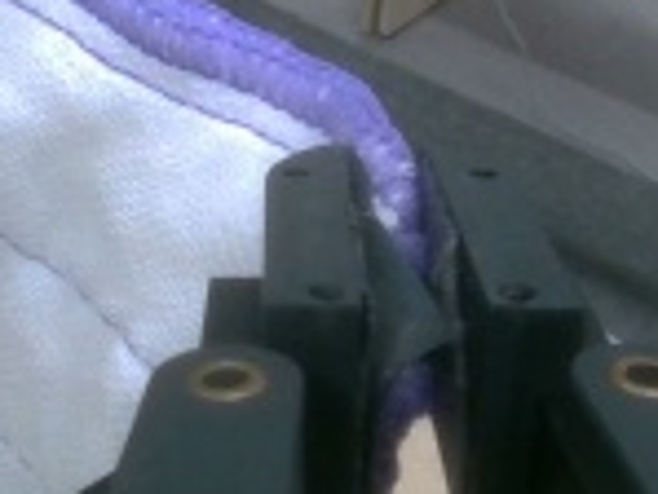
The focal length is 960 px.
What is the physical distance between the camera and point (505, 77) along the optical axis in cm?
179.2

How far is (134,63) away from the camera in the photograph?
0.381 ft

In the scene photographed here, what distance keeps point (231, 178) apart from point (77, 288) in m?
0.027

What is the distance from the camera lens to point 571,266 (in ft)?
4.759

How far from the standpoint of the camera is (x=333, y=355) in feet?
0.242

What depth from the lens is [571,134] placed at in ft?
5.531

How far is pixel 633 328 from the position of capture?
1.380 metres

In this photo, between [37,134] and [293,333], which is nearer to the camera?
[293,333]

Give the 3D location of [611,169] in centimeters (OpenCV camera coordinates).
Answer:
(47.2, -13.2, 162.3)

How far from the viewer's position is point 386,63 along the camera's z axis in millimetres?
1788

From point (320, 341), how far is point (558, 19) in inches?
78.69

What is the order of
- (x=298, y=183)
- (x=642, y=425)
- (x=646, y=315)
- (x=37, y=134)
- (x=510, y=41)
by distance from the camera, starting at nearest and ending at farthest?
(x=642, y=425), (x=298, y=183), (x=37, y=134), (x=646, y=315), (x=510, y=41)

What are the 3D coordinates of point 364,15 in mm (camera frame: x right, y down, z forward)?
(70, -467, 1899)

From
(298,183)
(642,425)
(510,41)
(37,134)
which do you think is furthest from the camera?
(510,41)

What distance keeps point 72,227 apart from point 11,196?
0.011m

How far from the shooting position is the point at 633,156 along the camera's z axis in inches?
65.18

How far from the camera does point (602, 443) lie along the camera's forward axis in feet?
0.212

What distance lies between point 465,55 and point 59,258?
1774 millimetres

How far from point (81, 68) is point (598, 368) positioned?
75mm

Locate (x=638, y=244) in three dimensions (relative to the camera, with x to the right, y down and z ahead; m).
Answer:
(0.473, -0.006, 1.502)

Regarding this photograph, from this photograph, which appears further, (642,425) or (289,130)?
(289,130)

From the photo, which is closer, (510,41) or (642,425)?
(642,425)
